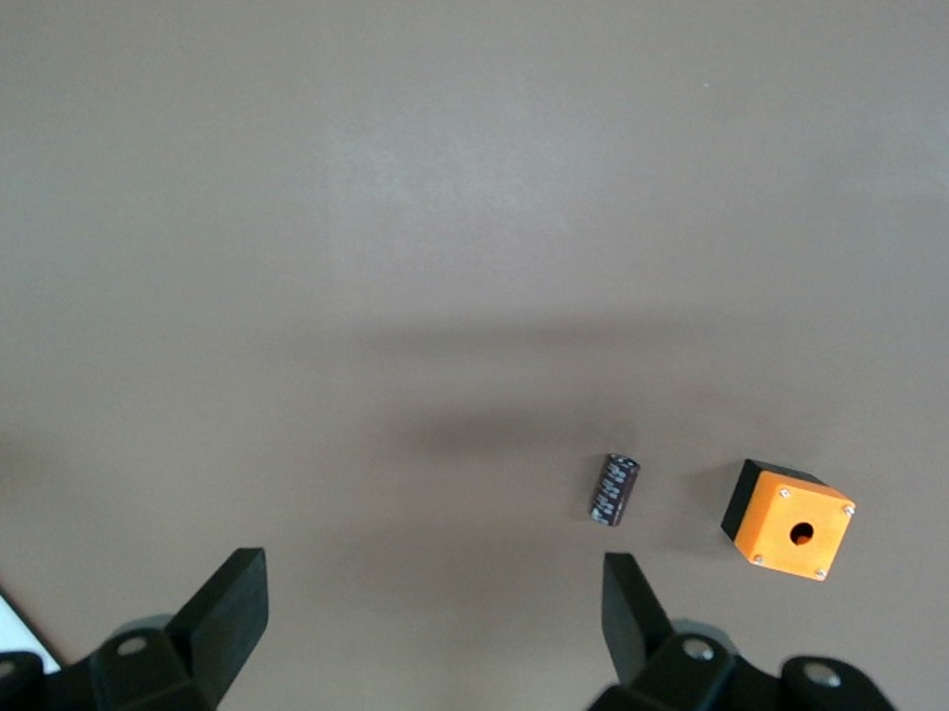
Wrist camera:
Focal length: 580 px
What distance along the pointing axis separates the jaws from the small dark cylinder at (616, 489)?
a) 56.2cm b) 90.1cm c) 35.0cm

c) 35.0cm

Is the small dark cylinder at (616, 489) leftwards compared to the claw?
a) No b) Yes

a) No

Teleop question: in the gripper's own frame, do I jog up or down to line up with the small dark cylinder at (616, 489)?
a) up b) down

b) down

